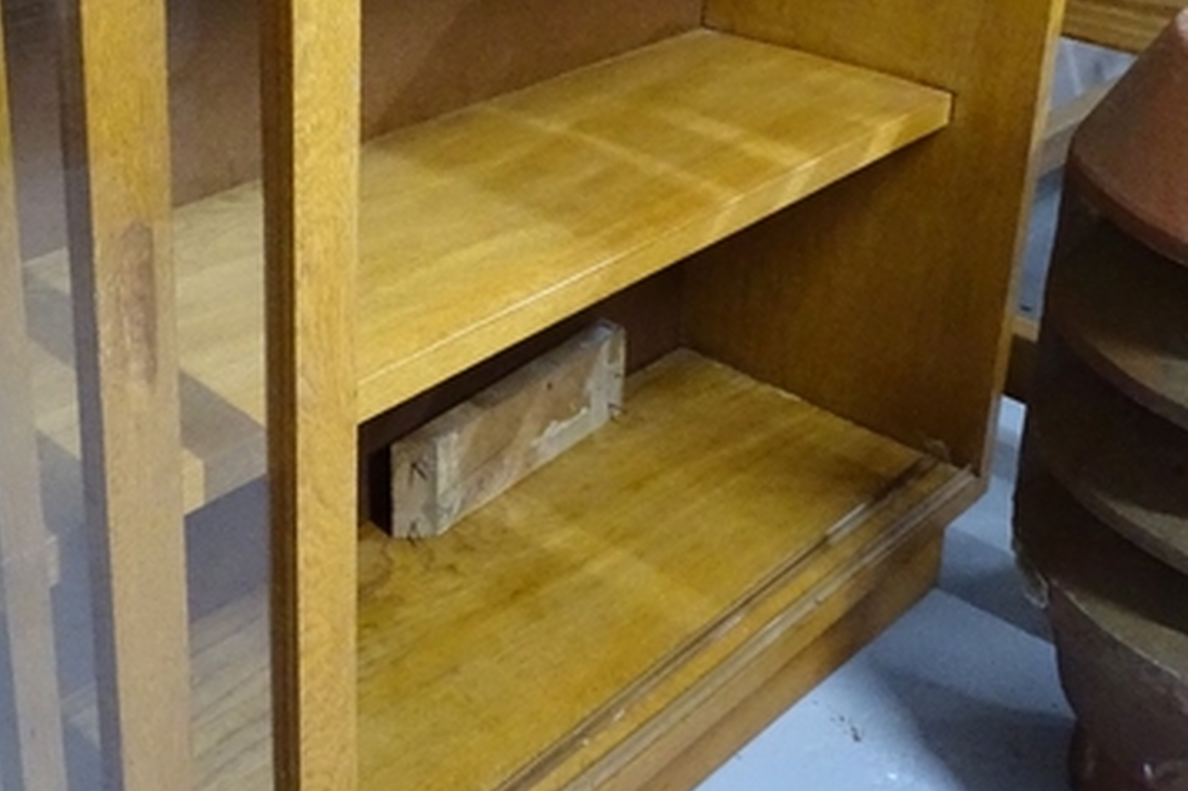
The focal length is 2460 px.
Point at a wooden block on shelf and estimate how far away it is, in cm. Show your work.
Position in the image: (505, 432)
Endpoints: (392, 515), (625, 345)
Apparent size = √((625 - 392)² + (515 - 345)²) = 288 px
Real size ≈ 17.0 cm
Depth = focal length · real size / apparent size = 2460 · 17.0 / 288 = 145.2 cm
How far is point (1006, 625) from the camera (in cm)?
146.2
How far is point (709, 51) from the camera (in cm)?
147.8
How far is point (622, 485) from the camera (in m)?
1.462
